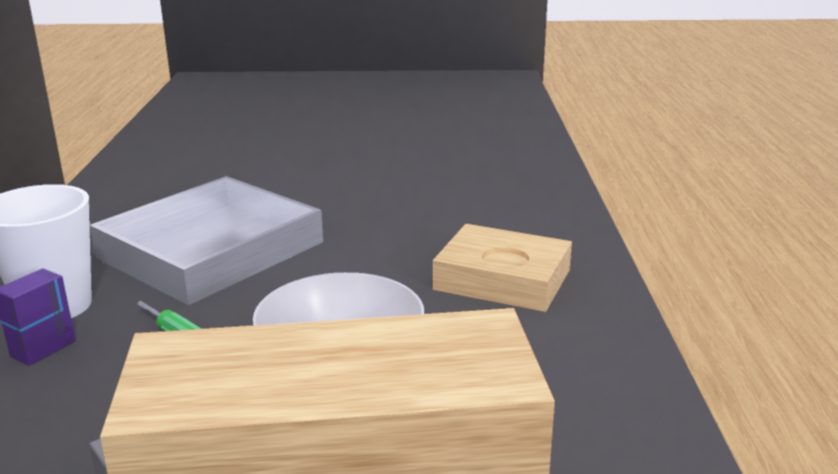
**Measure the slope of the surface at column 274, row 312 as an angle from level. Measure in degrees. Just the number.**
66

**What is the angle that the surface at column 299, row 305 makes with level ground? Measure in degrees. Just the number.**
63

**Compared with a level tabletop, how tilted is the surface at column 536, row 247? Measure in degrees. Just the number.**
0

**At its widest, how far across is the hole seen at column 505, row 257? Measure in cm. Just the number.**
4

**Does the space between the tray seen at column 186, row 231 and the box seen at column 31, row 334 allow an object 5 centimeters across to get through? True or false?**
True

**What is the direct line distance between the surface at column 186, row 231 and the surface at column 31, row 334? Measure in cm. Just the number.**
21

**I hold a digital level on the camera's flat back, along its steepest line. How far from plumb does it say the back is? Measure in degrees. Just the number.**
25

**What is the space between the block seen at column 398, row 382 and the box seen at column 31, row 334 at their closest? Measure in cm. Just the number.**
17

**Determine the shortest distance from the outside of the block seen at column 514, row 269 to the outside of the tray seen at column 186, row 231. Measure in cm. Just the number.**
12

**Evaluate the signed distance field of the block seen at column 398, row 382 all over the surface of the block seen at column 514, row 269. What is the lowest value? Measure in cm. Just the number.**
18

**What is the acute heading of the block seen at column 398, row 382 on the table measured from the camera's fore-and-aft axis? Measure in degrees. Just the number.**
83

